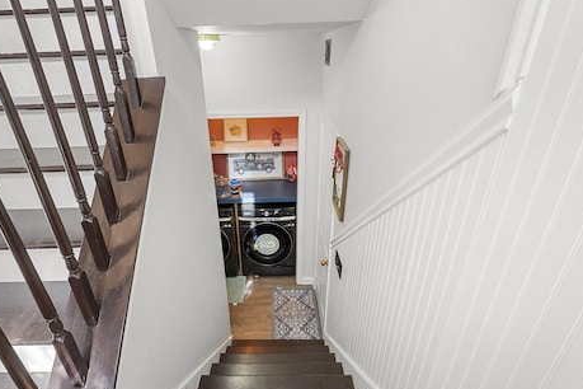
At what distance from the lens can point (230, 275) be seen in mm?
4868

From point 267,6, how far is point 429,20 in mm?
1018

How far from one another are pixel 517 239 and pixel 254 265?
443 cm

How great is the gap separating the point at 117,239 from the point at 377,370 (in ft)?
4.26

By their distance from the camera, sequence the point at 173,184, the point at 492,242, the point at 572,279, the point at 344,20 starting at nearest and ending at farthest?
the point at 572,279 → the point at 492,242 → the point at 173,184 → the point at 344,20

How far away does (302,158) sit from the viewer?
4106mm

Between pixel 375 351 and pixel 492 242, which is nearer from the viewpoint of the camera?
pixel 492 242

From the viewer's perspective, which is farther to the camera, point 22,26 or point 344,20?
point 344,20

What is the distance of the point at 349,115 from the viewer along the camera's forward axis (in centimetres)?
228

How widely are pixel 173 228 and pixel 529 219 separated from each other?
54.5 inches

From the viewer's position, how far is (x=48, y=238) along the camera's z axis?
1.18 meters

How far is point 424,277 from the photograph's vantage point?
3.65 ft

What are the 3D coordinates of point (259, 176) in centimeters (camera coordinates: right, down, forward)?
(-48, -25, 503)

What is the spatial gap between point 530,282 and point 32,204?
5.51 feet

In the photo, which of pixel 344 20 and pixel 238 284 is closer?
pixel 344 20

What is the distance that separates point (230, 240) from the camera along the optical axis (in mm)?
4720

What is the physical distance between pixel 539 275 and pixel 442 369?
1.59 feet

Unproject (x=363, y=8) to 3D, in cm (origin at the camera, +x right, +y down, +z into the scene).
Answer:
(36, -93, 187)

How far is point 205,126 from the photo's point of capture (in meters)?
2.35

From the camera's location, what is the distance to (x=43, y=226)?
125 centimetres

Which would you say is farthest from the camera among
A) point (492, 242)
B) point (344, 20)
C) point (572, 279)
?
point (344, 20)

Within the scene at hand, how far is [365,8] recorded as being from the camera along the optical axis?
1.87 meters

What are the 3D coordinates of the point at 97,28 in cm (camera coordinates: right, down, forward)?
(-97, -82, 173)
